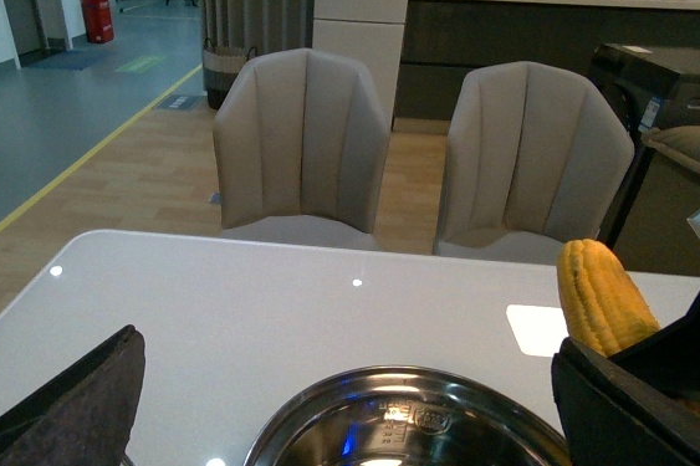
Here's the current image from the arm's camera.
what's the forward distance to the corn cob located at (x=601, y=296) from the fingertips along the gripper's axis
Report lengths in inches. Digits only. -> 4.7
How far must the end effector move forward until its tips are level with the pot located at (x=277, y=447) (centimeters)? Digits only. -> 14.2
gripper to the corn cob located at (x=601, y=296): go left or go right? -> right
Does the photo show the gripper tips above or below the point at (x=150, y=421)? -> Above
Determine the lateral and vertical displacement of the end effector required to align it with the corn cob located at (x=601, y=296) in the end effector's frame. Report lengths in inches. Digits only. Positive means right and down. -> 5.4, 2.9
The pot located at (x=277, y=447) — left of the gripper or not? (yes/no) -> Yes
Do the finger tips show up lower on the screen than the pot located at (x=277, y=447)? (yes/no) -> No
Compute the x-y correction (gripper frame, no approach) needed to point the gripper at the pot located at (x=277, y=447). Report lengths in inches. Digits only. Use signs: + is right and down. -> -1.0, 8.5
